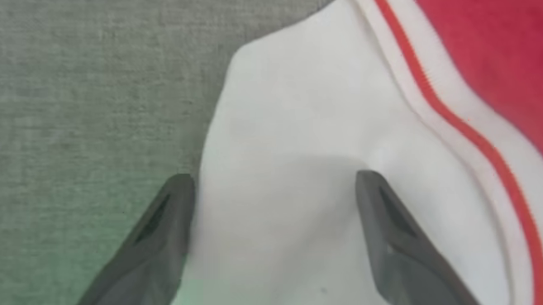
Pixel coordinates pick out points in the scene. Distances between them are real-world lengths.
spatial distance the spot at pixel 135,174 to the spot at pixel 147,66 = 0.035 m.
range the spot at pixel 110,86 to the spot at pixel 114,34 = 0.017 m.
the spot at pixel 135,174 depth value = 0.128 m.
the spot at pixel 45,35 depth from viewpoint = 0.126 m.
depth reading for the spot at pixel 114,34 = 0.129 m.
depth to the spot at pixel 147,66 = 0.130 m.
